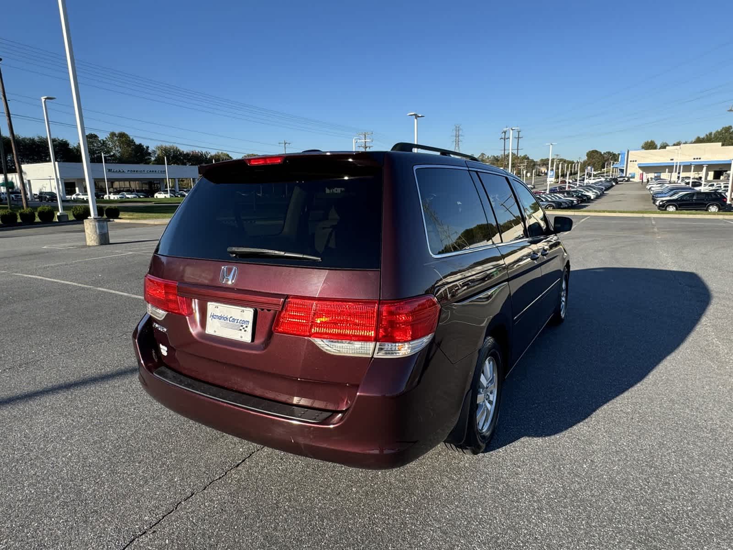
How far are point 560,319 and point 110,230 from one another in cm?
2206

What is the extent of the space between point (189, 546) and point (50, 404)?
83.8 inches

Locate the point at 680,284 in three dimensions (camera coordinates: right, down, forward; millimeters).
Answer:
(5372, 169, 7613)

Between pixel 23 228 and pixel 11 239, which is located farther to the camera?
pixel 23 228

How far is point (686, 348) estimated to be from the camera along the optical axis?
4645mm

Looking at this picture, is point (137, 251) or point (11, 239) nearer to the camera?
point (137, 251)

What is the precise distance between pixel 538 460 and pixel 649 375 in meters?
1.95

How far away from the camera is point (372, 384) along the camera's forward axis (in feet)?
6.45

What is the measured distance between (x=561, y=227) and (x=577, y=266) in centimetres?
537

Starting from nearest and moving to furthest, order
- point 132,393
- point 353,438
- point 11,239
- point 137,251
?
point 353,438 < point 132,393 < point 137,251 < point 11,239

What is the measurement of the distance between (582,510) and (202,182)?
9.45 ft

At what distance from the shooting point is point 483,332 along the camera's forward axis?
2572 mm

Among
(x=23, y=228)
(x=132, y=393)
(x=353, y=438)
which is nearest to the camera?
(x=353, y=438)

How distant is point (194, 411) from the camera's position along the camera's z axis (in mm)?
2412

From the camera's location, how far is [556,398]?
11.4ft

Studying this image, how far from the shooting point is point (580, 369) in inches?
160

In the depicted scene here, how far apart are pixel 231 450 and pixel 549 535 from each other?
1894mm

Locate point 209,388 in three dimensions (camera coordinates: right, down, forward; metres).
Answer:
(-0.85, 0.61, 2.41)

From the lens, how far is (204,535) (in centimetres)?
215

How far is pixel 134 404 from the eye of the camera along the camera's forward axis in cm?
345

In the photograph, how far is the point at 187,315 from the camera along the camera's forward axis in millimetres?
2457

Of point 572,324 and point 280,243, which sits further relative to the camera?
point 572,324

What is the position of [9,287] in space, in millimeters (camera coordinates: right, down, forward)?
(-6221, 219, 7742)
